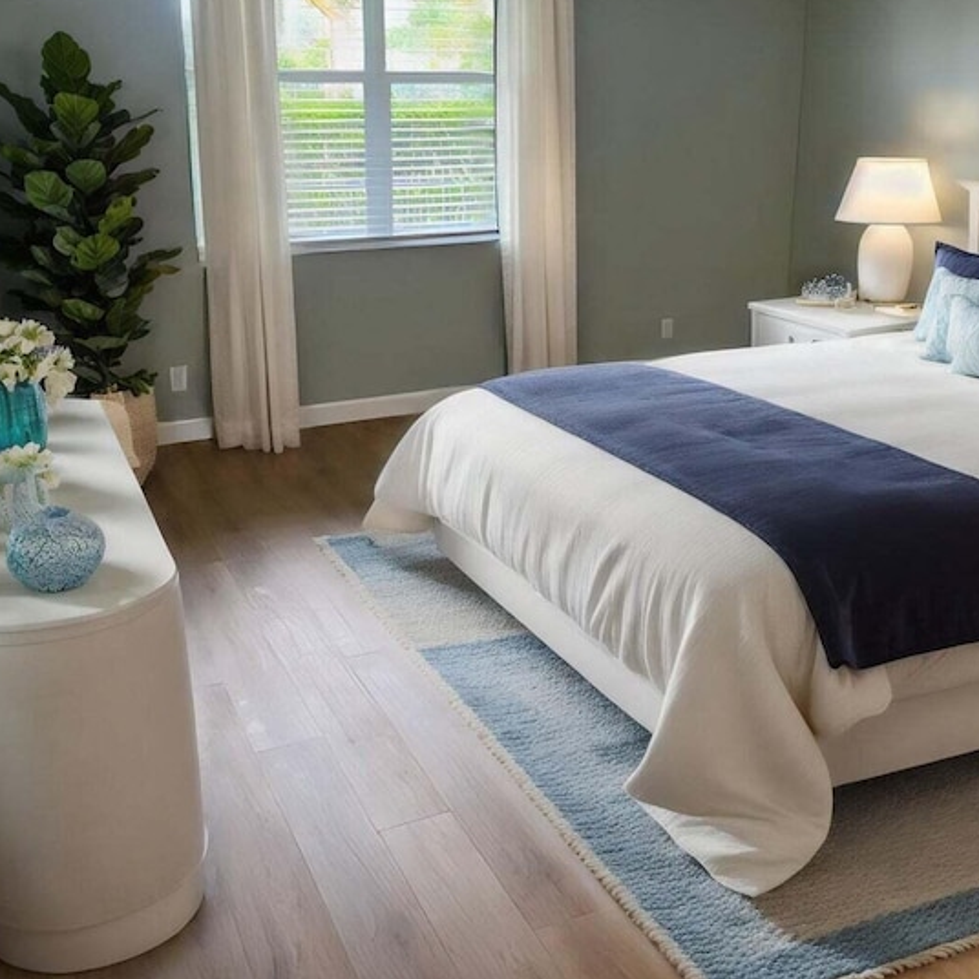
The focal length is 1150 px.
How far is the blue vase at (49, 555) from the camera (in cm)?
208.0
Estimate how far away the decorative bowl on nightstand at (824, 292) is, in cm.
555.9
